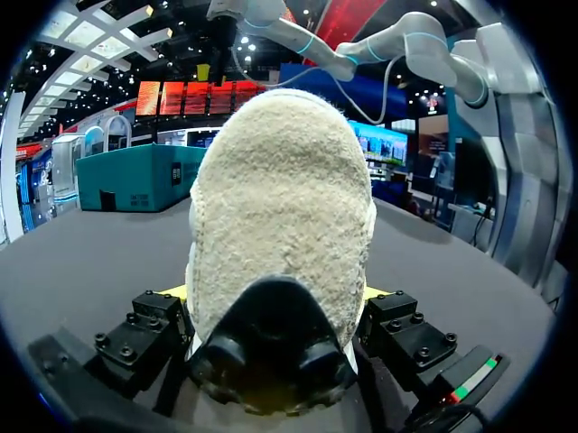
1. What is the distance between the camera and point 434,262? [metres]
Point 434,262 sits about 0.185 metres away.
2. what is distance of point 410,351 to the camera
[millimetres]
Its depth is about 39 millimetres.
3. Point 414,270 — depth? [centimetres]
I'd estimate 17.4 centimetres.
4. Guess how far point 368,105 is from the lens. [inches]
The depth is 88.1 inches.
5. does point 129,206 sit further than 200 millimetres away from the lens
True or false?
True.
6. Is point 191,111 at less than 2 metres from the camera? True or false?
False.
